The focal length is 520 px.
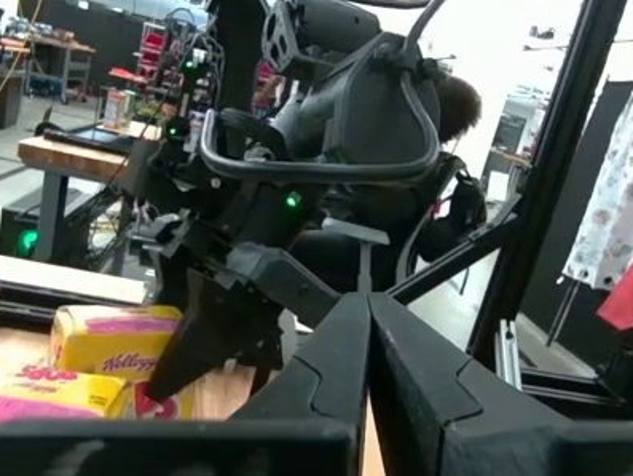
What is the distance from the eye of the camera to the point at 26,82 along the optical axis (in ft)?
16.09

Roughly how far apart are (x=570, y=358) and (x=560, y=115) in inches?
119.95

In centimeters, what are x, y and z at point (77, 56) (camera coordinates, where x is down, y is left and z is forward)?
(-169.8, 224.2, 481.1)

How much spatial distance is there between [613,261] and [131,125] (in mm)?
2746

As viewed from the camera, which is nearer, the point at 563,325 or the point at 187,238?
the point at 187,238

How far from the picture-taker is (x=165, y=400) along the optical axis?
297 millimetres

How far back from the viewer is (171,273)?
320 mm

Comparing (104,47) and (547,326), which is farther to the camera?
(104,47)

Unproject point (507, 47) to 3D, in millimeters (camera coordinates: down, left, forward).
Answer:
(-1729, -1736, 4604)

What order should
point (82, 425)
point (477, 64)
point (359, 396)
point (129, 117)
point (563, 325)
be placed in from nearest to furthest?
1. point (82, 425)
2. point (359, 396)
3. point (129, 117)
4. point (563, 325)
5. point (477, 64)

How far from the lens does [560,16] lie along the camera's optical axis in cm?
448.4

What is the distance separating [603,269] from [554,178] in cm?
287.9

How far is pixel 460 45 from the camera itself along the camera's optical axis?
4635mm

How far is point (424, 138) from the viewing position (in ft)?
0.89

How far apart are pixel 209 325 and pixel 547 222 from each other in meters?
0.46

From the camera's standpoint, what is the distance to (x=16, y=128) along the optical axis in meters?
5.18

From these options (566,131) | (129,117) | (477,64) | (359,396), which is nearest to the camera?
(359,396)

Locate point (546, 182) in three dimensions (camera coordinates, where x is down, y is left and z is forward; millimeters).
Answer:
(-63, -263, 585)

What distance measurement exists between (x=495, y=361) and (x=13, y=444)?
2.200ft

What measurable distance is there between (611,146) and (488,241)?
10.400ft

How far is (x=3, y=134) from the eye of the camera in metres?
5.14

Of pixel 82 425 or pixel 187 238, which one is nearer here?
pixel 82 425

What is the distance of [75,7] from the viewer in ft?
15.40
